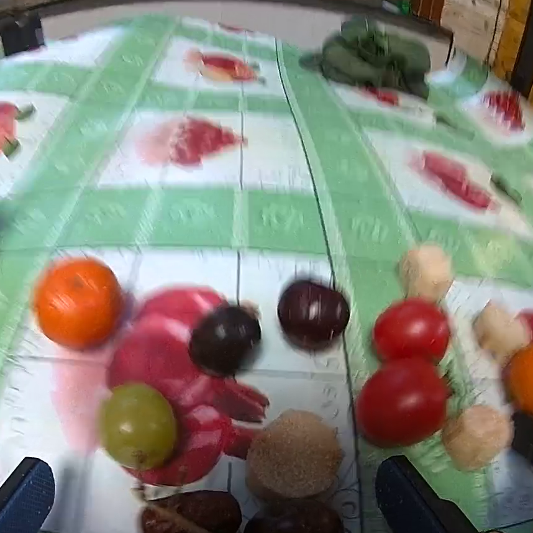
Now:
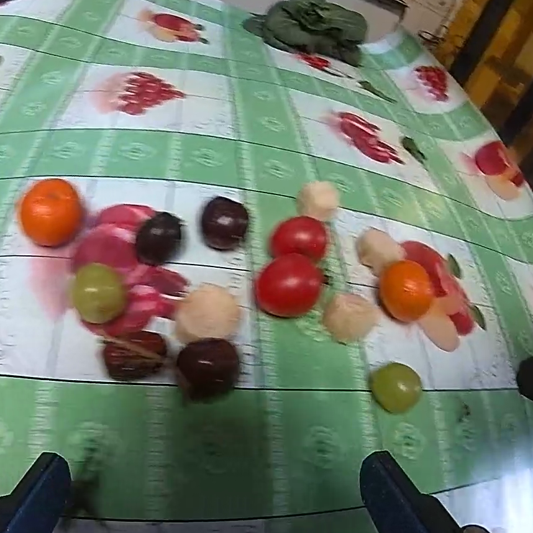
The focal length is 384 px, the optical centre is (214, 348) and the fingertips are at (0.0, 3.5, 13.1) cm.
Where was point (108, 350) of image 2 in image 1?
[149, 517]
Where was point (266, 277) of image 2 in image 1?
[376, 394]
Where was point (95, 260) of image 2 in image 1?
[137, 375]
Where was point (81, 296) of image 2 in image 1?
[112, 434]
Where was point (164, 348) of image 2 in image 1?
[231, 514]
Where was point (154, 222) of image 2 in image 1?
[217, 317]
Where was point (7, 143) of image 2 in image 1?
[36, 205]
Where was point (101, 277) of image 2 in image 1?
[140, 408]
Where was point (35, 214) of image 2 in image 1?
[55, 310]
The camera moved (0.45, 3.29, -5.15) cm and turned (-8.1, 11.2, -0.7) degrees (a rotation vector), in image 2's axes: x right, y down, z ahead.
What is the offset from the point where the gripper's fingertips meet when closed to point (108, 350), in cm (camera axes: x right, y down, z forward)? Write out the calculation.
Same point in image 1: (149, 517)
Lens distortion: too large to triangulate
Depth ≈ 14.9 cm
Right of the camera = (x − centre x) × depth / focal length = (108 − 214) × 14.9 / 384 = -4.1 cm
Down from the camera = (y − centre y) × depth / focal length = (350 − 348) × 14.9 / 384 = 0.1 cm
From the fingertips = (right, down, depth) − fingertips = (-4.1, 0.1, 14.9) − (0.0, 3.5, 13.1) = (-4.1, -3.4, 1.8) cm
Would the fingertips close on that exact spot? no
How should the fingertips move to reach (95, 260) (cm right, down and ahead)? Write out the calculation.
Same point in image 1: (137, 375)
Lens distortion: too large to triangulate
Depth ≈ 18.9 cm
Right of the camera ≈ -6.1 cm
Down from the camera ≈ -4.6 cm
From the fingertips = (right, down, depth) − fingertips = (-6.1, -4.6, 18.9) − (0.0, 3.5, 13.1) = (-6.1, -8.1, 5.8) cm
Would the fingertips close on that exact spot? no
